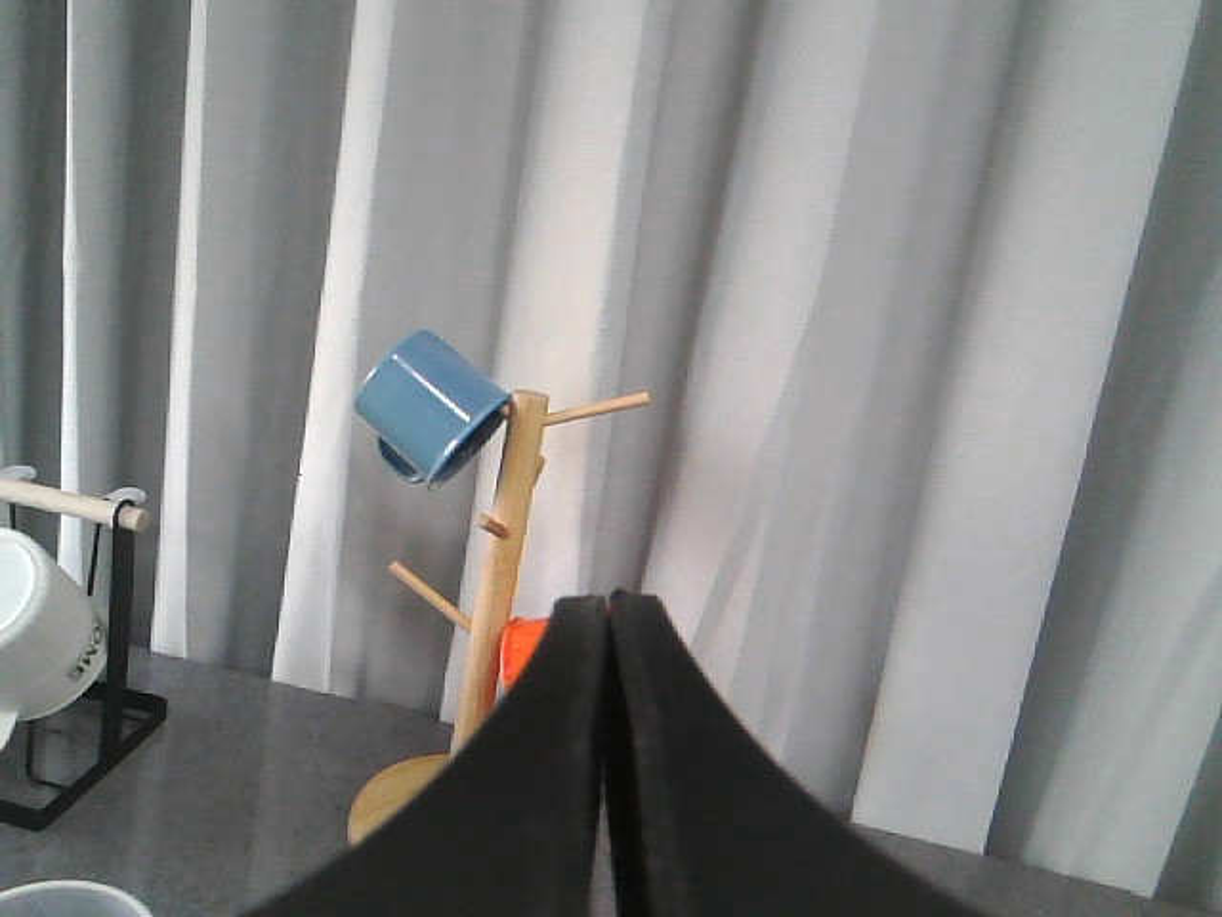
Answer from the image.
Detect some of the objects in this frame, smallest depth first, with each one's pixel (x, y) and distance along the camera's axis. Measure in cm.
- blue mug: [430, 411]; 53.1 cm
- wooden mug tree: [522, 463]; 54.8 cm
- white curtain: [919, 306]; 62.0 cm
- black metal mug rack: [128, 715]; 64.9 cm

